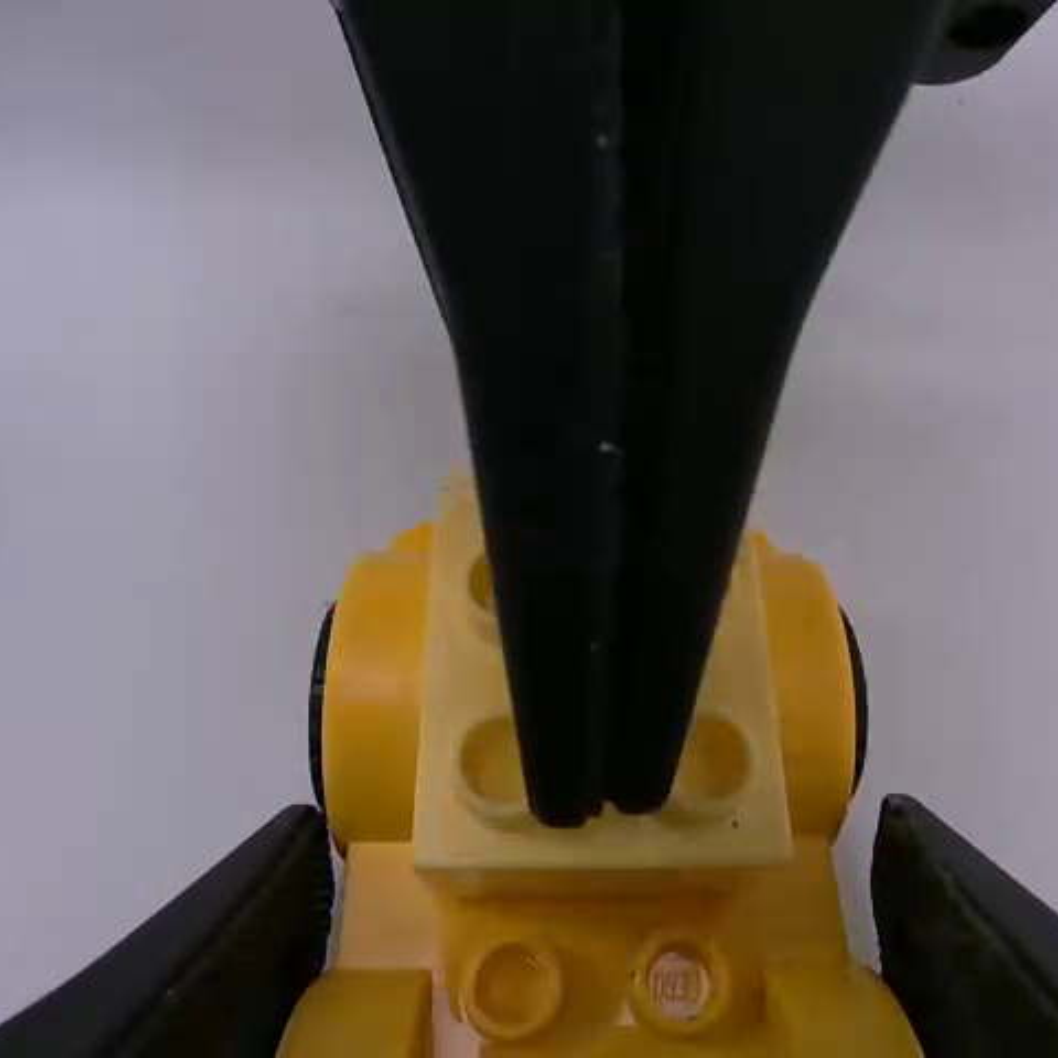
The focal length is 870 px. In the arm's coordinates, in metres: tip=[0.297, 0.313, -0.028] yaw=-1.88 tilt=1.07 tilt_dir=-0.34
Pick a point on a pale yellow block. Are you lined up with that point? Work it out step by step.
Pale yellow block: at (602, 851)
Spot straight below the gripper: (599, 856)
Error right in the image: about -0.001 m
Error up in the image: about -0.006 m
Image right, in the arm's axes = (cos(yaw), sin(yaw)) = (cos(-1.88), sin(-1.88)) = (-0.304, -0.953)
Image up, in the arm's axes = (-sin(yaw), cos(yaw)) = (0.953, -0.304)
Move = error right * image right + error up * image up = -0.001 * (-0.304, -0.953) + (-0.006) * (0.953, -0.304) = (-0.005, 0.003) m
Goal = tip + move = (0.297, 0.313) + (-0.005, 0.003) = (0.292, 0.316) m
Distance to move = sqrt((-0.005)^2 + 0.003^2) = 0.006 m
Lined up (within 0.02 m)? 0.006 < 0.02, so yes
